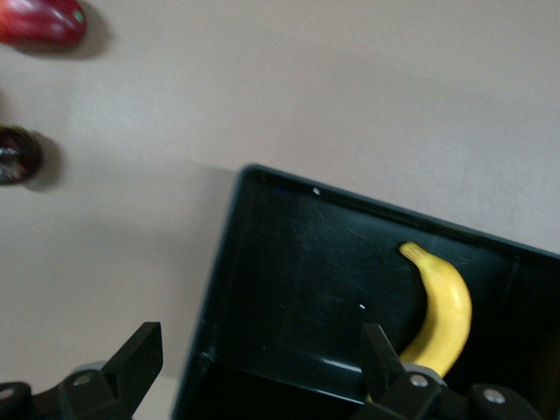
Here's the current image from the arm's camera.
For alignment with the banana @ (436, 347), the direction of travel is right.
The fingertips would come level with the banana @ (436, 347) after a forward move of 6.7in.
